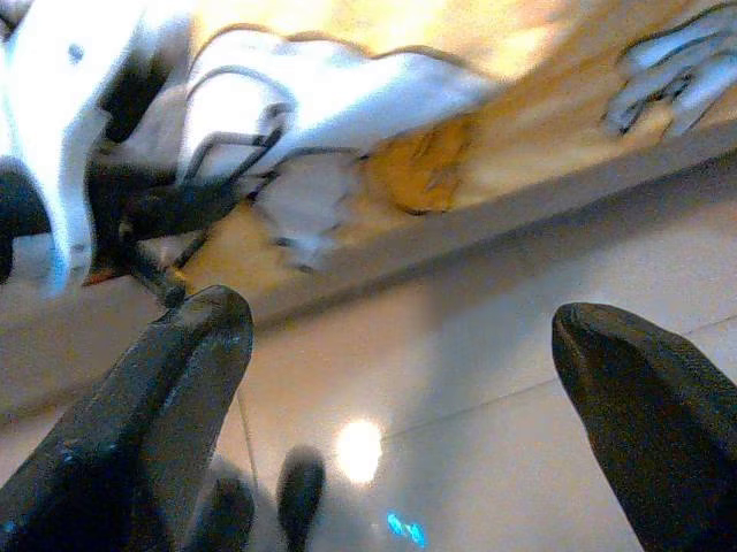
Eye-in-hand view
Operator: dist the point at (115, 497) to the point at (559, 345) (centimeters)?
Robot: Best guess: 8.6 centimeters.
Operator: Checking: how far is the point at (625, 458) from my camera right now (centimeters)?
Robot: That's 7.9 centimeters.
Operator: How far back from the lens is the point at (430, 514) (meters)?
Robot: Depth: 0.667 meters.
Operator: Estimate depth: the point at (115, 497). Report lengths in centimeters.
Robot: Somewhere near 5.8 centimeters.
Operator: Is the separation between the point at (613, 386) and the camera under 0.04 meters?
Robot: No
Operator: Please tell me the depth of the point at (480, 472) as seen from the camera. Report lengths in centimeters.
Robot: It's roughly 68.1 centimeters from the lens.
